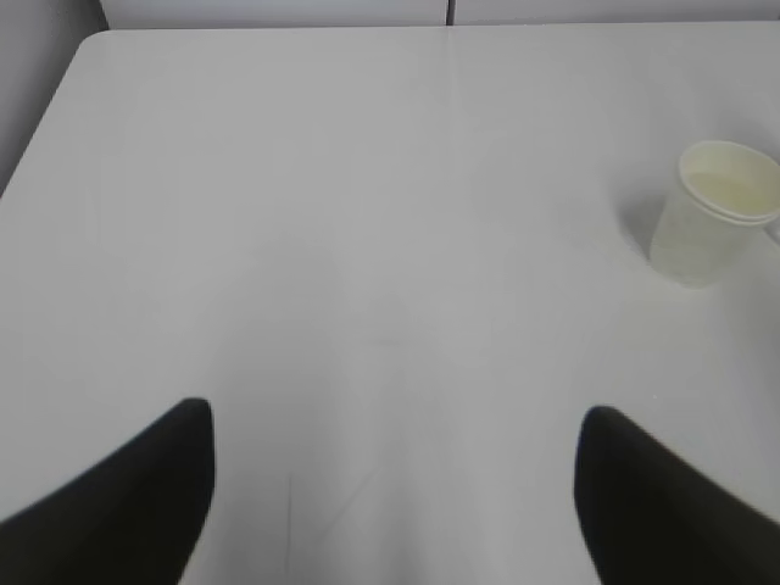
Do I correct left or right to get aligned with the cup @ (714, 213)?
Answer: right
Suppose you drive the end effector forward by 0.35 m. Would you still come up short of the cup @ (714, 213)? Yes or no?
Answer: no
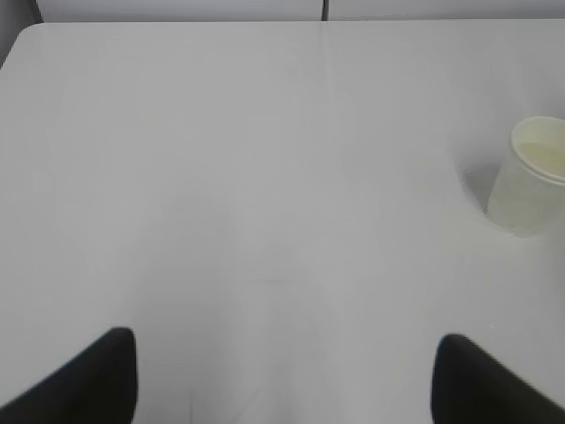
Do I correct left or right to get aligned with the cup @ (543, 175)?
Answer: right
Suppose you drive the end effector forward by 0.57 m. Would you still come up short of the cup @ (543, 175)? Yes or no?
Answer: no
